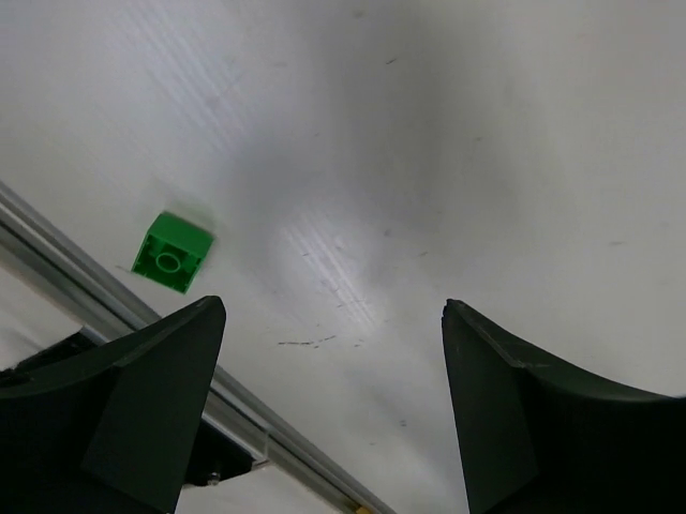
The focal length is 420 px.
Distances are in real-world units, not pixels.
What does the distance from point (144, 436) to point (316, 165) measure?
0.153m

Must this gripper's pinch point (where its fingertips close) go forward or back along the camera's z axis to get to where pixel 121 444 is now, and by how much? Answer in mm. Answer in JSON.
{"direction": "back", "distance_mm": 63}

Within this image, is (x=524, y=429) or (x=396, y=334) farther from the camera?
(x=396, y=334)

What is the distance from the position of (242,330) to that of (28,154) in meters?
0.157

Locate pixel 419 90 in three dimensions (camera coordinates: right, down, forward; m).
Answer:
(0.035, -0.078, 0.192)

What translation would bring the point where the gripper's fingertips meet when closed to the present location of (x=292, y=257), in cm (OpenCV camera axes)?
(-2.4, -1.9, 10.1)

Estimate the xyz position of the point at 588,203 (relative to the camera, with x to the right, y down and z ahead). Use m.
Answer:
(0.133, -0.031, 0.226)

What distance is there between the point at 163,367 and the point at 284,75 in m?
0.141

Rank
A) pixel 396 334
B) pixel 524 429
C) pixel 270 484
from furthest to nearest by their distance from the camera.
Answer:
pixel 270 484 → pixel 396 334 → pixel 524 429

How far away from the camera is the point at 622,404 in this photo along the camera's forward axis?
48 millimetres

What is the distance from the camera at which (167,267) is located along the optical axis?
0.230 metres

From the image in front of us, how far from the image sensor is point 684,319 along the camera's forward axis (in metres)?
0.276

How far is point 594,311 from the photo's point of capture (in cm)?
27.2

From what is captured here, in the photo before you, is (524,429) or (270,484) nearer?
(524,429)

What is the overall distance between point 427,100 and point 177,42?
11.4 centimetres

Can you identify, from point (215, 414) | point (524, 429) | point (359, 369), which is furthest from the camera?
point (215, 414)

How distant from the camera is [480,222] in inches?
9.20

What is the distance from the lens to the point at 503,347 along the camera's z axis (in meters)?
0.096

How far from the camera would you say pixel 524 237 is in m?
0.239

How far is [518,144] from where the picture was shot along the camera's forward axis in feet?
0.678

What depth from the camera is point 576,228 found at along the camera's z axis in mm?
235

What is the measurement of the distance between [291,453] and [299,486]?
0.131 feet

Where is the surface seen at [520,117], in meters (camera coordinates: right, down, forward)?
(0.084, -0.068, 0.199)

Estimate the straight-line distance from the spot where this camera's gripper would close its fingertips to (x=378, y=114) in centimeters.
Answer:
10.2

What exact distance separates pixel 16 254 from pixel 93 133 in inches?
4.22

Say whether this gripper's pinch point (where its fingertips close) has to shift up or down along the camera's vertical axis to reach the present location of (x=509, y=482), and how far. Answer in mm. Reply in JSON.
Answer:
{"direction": "down", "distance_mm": 27}

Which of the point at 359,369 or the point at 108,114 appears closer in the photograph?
the point at 108,114
